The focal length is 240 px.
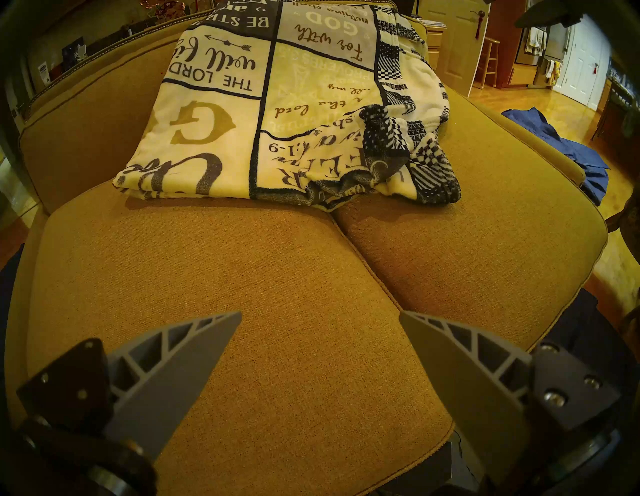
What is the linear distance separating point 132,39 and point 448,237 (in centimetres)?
95.6

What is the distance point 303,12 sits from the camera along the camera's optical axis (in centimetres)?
53.4

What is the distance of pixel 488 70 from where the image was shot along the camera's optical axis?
2.46 m

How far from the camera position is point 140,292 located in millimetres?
295

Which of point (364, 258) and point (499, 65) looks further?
point (499, 65)

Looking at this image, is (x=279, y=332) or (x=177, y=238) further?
(x=177, y=238)

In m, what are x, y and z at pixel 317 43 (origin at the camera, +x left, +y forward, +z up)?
(0.006, 0.555, 0.526)

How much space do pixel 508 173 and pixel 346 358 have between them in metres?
0.46

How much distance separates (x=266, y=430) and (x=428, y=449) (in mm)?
182

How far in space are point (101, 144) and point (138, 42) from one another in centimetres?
34.7

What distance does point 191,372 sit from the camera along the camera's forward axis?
0.08 metres

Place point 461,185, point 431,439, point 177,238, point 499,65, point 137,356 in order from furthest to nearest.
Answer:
point 499,65 → point 461,185 → point 177,238 → point 431,439 → point 137,356

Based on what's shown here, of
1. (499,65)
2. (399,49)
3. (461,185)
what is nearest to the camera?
(461,185)

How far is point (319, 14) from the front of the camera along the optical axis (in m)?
0.55

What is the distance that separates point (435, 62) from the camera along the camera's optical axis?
192.1 centimetres

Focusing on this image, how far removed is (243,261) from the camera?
326 mm

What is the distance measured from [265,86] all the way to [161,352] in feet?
2.03

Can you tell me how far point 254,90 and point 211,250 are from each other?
408 millimetres

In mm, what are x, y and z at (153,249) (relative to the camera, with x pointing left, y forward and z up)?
(245, 336, -1)

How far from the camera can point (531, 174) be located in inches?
17.10

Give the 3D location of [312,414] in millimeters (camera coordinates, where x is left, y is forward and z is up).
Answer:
(7, 230, -166)

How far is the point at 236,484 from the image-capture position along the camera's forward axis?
189 mm

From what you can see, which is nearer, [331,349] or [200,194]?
[331,349]
